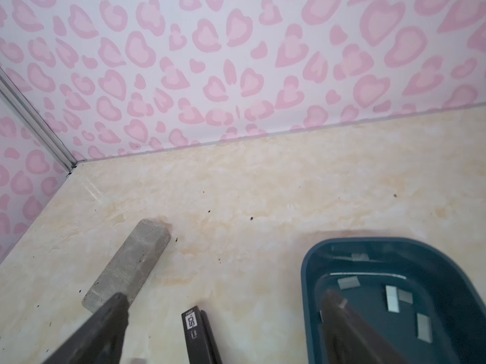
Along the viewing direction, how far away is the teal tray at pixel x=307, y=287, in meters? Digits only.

0.268

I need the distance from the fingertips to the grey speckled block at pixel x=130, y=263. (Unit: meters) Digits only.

0.343

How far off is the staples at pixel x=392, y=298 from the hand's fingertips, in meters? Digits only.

0.301

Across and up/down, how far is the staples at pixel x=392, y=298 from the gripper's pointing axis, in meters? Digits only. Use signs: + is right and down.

[0.215, 0.170]

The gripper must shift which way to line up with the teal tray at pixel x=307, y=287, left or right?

right

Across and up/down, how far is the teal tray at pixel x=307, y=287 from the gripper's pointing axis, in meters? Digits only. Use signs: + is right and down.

[0.103, 0.145]

